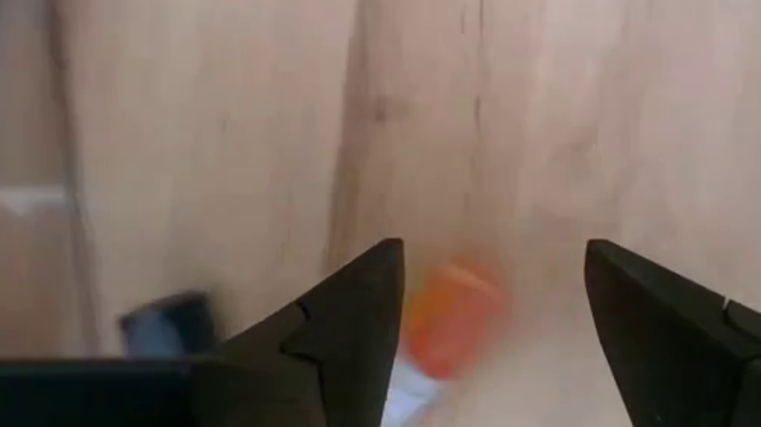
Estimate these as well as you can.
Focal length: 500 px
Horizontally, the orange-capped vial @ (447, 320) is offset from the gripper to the left.
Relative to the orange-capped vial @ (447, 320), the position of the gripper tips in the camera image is higher.
